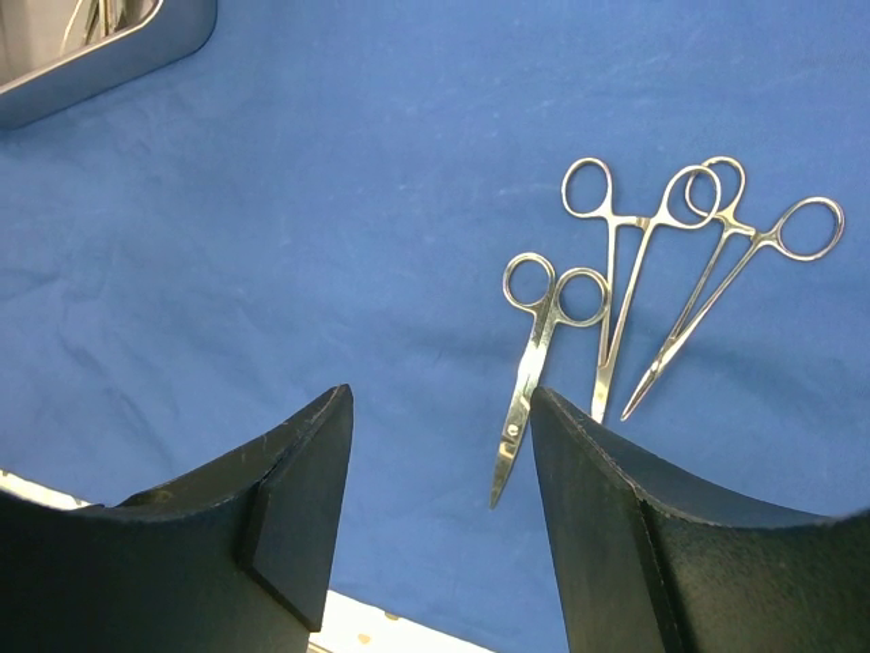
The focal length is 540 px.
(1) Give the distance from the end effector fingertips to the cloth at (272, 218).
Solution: I estimate 215 millimetres.
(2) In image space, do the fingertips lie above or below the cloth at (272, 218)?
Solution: In the frame, the fingertips are below the cloth at (272, 218).
